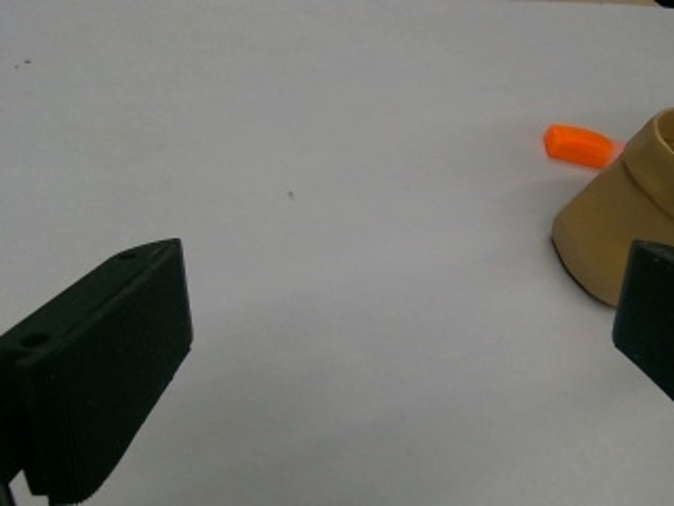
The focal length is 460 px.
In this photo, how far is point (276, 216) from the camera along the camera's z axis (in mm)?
228

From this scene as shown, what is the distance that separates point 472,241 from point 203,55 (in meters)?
0.207

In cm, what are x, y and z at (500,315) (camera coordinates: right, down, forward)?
(7.8, 3.0, 21.3)

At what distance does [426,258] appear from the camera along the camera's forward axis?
22.7 cm

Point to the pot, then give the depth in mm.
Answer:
(653, 199), 186 mm

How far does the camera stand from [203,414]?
0.546ft

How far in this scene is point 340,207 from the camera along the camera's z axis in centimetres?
23.8

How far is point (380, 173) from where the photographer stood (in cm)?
25.9

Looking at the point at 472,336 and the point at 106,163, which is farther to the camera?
the point at 106,163

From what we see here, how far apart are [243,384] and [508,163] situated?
21.2cm

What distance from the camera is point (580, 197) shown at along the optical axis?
0.227m

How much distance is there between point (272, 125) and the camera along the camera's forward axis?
0.269 meters

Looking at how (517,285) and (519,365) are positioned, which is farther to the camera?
(517,285)

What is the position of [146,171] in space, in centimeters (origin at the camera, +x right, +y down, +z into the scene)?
(-9.3, -4.0, 23.2)

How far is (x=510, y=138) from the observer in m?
0.303

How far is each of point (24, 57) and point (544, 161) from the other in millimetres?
317

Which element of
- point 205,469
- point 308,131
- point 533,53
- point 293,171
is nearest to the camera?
point 205,469

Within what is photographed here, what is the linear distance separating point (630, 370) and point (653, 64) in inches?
14.39
